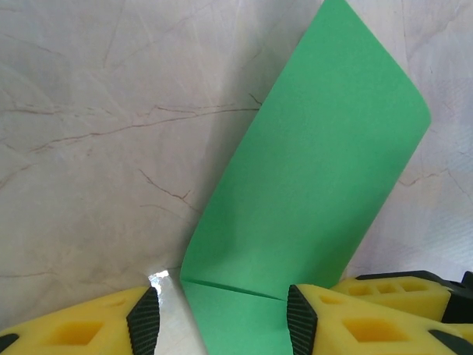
* **move to the bright-green paper sheet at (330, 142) in tool frame:** 44 mm right, then 34 mm up, then 50 mm forward
